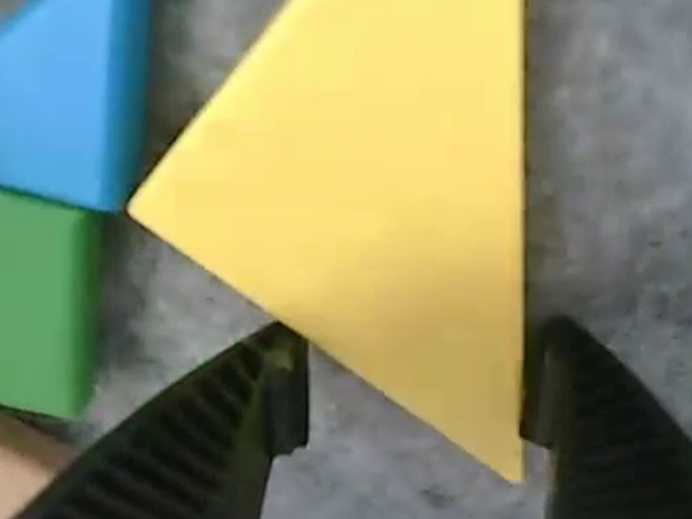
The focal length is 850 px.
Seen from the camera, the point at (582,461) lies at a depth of 9.6 cm.
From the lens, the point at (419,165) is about 9.8 cm away.
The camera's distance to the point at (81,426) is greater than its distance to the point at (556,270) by 2.5 cm.
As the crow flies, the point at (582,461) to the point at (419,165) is 3.7 cm.
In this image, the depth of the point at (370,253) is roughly 10.6 cm.
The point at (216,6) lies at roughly 9.7 cm from the camera.
